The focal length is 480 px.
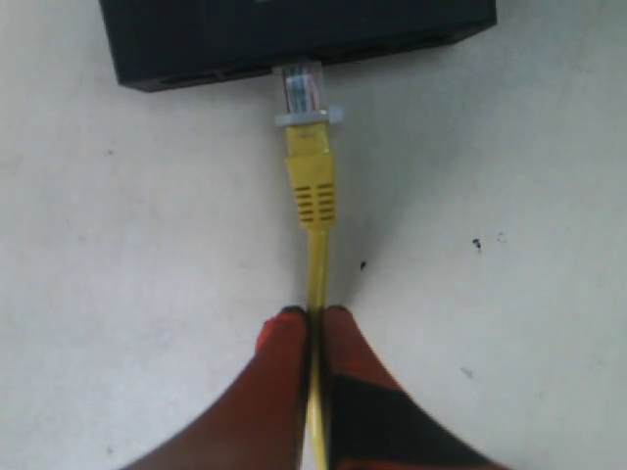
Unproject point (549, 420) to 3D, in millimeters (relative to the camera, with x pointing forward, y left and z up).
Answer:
(147, -71, -62)

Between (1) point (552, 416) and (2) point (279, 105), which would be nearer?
(2) point (279, 105)

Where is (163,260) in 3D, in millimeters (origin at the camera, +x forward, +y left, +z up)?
(130, 40, -13)

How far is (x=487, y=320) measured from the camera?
14.0 cm

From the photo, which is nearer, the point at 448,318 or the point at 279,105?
the point at 279,105

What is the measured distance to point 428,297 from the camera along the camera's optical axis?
0.138 m

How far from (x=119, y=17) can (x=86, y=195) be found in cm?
4.9

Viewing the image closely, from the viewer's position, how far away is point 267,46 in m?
0.099

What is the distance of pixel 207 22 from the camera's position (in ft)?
0.321

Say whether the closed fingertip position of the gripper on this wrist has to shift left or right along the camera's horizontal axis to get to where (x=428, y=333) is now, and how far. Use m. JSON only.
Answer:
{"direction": "right", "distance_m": 0.032}

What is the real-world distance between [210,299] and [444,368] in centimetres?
7.0

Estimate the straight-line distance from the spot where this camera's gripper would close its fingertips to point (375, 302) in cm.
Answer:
2.4

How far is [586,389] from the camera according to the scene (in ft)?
0.479

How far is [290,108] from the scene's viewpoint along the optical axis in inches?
4.31

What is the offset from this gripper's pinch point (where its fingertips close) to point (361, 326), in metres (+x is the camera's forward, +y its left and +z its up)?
(0.018, -0.013, 0.000)

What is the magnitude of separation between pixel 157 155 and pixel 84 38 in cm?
3.3

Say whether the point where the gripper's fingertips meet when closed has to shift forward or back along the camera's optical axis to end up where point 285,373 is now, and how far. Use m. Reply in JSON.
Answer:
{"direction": "back", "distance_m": 0.036}

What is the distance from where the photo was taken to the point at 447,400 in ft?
0.469

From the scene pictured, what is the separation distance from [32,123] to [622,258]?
16.4cm

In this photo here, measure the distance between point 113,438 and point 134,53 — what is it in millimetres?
105

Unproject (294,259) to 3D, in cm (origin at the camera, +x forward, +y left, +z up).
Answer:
(13.3, 0.5, -1.3)

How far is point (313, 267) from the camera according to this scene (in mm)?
119

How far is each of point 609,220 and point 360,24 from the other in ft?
0.308

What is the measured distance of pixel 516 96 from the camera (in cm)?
13.1

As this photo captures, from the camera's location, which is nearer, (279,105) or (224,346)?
(279,105)
